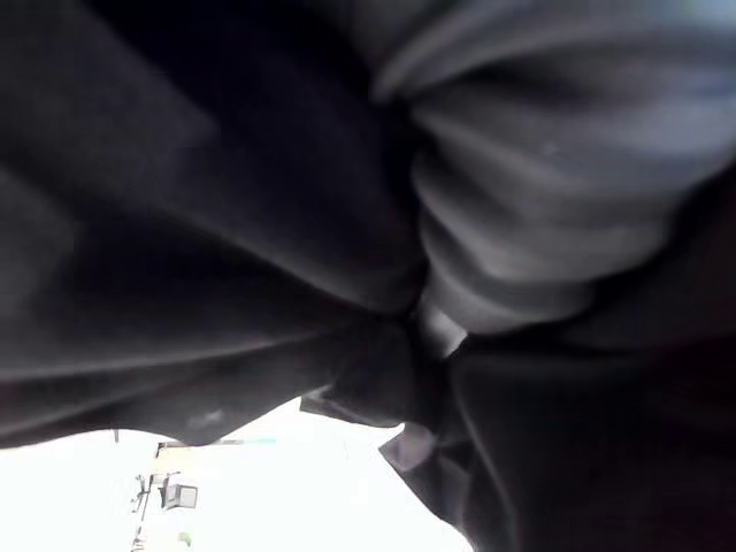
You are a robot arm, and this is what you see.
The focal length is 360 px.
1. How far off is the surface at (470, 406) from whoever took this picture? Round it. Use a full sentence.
The surface at (470, 406) lies at roughly 8 cm from the camera.
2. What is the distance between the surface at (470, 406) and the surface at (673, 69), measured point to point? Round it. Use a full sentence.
In the real scene, the surface at (470, 406) and the surface at (673, 69) are separated by 7 cm, point to point.
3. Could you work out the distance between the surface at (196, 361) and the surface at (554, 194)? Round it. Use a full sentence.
The real-world distance between the surface at (196, 361) and the surface at (554, 194) is approximately 8 cm.
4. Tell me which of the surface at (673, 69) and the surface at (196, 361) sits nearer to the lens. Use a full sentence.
Depth-wise, of the surface at (673, 69) and the surface at (196, 361), the nearer is the surface at (673, 69).
